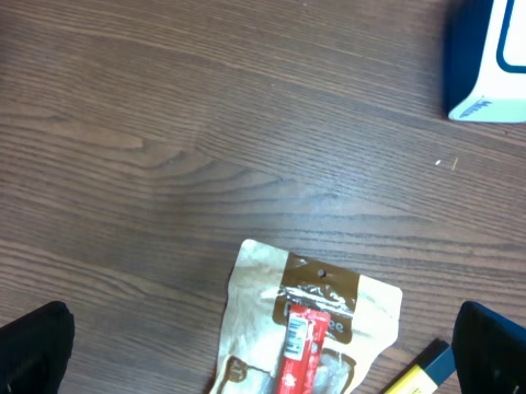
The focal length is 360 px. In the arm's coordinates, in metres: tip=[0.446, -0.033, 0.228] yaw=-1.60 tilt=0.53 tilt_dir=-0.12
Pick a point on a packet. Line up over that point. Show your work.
Packet: pixel (279, 279)
Spot straight below the gripper: (243, 252)
Error right in the picture ≈ 0.033 m
Error up in the picture ≈ -0.023 m
Picture right, in the arm's axes = (cos(yaw), sin(yaw)) = (cos(-1.60), sin(-1.60)) = (-0.029, -1.000)
Picture up, in the arm's axes = (-sin(yaw), cos(yaw)) = (1.000, -0.029)
Move = error right × picture right + error up × picture up = 0.033 × (-0.029, -1.000) + (-0.023) × (1.000, -0.029) = (-0.024, -0.032) m
New position = tip + move = (0.446, -0.033) + (-0.024, -0.032) = (0.422, -0.065) m
Length of the move = √((-0.024)² + (-0.032)²) = 0.040 m
Already lined up (within 0.02 m)? 0.040 ≥ 0.02, so no
